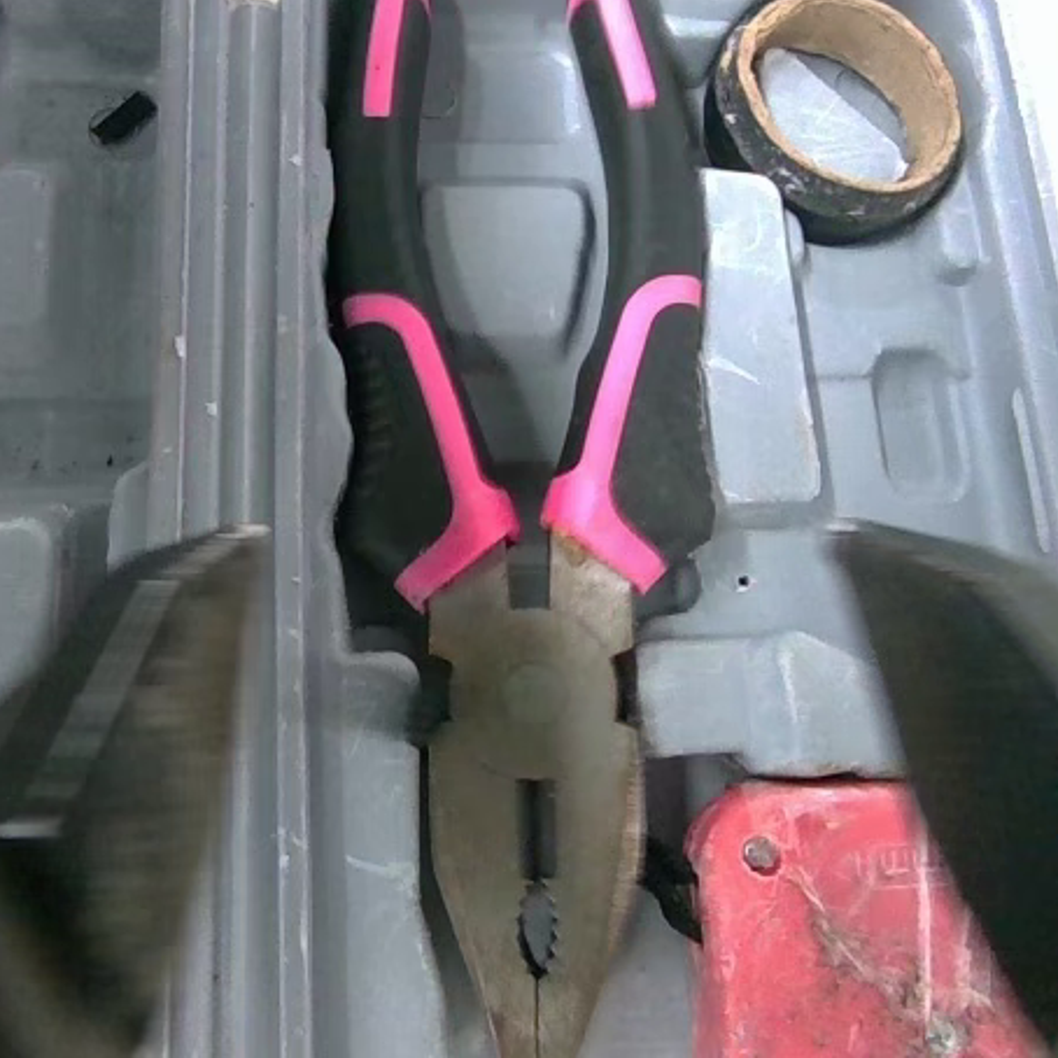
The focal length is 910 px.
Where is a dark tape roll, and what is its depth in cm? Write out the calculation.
Location: (858, 203)
Opposite edges: (757, 10), (929, 206)
Apparent size = √((929 − 757)² + (206 − 10)²) = 261 px
Actual size ≈ 4.2 cm
Depth = focal length × actual size / apparent size = 910 × 4.2 / 261 = 14.6 cm
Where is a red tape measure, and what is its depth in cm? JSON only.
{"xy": [844, 928], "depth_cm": 10.7}
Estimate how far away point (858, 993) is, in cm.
10.5
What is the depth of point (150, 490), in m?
0.12
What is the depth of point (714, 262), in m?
0.13
